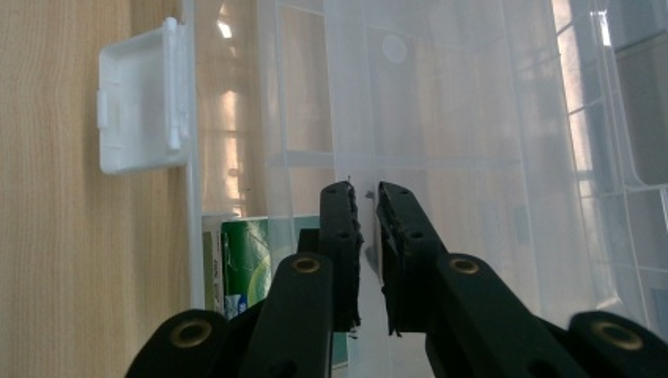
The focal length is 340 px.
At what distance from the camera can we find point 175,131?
0.485 feet

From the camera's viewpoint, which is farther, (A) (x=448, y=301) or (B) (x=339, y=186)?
(B) (x=339, y=186)

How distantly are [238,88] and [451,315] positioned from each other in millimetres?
248

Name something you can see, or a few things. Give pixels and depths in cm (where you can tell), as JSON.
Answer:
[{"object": "green pack", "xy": [248, 263], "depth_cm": 17.6}, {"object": "thin clear inner wall", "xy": [355, 95]}]

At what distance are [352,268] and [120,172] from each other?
14.4 centimetres

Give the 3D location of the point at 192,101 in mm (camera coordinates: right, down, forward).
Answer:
(-63, -39, 152)

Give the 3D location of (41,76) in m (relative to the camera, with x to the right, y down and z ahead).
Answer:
(-0.177, -0.068, 0.206)

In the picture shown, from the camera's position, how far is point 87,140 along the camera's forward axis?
0.21 meters

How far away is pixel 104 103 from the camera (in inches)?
6.75

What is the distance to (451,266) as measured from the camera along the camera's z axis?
7.1cm

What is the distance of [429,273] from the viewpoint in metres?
0.08

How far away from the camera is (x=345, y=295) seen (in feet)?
0.27

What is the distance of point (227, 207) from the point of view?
0.823ft

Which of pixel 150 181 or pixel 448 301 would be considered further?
pixel 150 181

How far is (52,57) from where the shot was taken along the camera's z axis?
0.691ft

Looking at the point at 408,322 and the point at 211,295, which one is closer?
the point at 408,322

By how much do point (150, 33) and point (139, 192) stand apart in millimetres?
105

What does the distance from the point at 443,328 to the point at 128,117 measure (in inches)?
7.07
